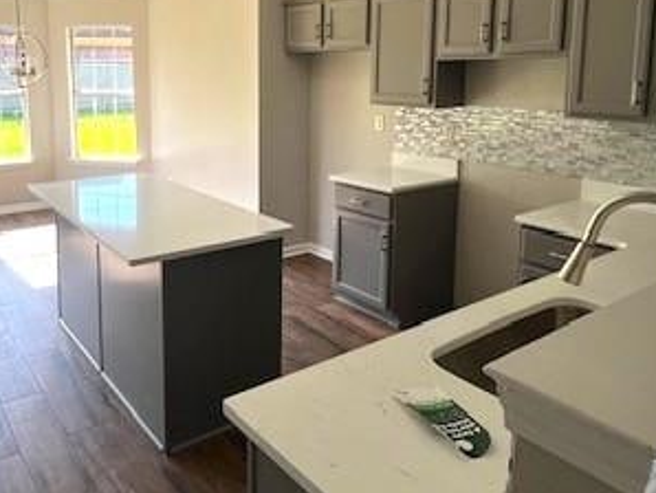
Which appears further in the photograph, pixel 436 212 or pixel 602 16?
pixel 436 212

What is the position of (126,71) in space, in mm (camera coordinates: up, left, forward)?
(1976, 2283, 5979)

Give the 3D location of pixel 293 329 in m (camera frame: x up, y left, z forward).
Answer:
(-0.49, 0.26, 3.83)

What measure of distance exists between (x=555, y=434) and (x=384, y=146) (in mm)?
3847

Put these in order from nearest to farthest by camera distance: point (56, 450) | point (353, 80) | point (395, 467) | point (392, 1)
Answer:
point (395, 467)
point (56, 450)
point (392, 1)
point (353, 80)

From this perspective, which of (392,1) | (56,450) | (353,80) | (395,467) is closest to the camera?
(395,467)

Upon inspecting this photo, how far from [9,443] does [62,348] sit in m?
0.85

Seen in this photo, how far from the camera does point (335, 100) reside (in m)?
4.68

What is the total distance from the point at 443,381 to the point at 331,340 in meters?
2.25

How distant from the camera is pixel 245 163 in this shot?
483 cm

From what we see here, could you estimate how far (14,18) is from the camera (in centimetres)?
534

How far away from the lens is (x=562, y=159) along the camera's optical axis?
11.7ft

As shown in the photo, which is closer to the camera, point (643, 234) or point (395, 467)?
point (395, 467)

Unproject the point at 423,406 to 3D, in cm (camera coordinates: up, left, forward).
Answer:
(-32, -18, 137)

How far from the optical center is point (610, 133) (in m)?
3.35

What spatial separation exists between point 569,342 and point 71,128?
6294 millimetres

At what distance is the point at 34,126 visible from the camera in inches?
231

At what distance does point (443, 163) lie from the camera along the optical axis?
4.10m

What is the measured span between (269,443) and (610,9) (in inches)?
105

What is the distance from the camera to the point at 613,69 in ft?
9.61

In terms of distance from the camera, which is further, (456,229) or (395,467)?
(456,229)

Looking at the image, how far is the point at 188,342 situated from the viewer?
8.28 ft

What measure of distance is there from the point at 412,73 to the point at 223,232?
183 cm
